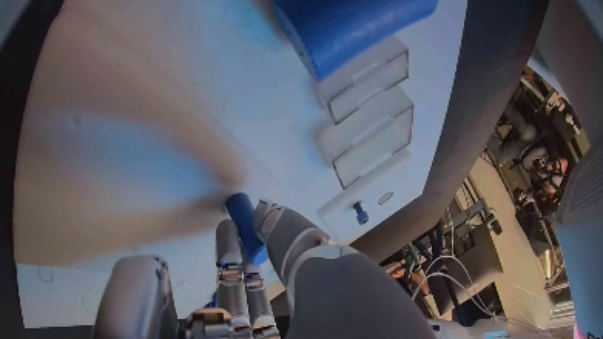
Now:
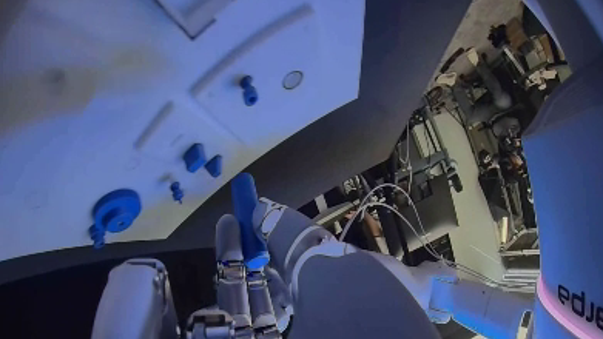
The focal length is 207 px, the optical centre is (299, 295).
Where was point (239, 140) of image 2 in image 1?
[336, 239]
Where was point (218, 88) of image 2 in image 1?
[337, 207]
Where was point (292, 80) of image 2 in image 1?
[383, 195]
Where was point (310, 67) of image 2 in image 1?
[397, 183]
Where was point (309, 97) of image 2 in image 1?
[390, 202]
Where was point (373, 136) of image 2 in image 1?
[427, 213]
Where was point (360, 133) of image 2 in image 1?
[417, 214]
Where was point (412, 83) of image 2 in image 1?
[461, 170]
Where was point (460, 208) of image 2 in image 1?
[502, 253]
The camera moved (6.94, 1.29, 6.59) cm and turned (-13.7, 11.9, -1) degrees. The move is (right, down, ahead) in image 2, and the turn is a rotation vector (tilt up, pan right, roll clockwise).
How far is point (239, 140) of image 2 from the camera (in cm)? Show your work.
Match in image 1: (336, 239)
Lens distortion: too large to triangulate
Depth ≈ 22.5 cm
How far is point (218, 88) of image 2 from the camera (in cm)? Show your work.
Match in image 1: (337, 207)
Lens distortion: too large to triangulate
Depth ≈ 13.6 cm
